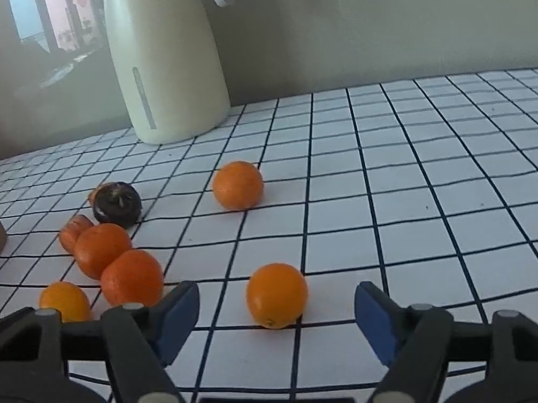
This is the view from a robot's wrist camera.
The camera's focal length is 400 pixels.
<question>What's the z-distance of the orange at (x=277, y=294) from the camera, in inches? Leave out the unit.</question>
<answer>7.4</answer>
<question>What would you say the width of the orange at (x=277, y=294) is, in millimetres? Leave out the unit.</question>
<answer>31</answer>
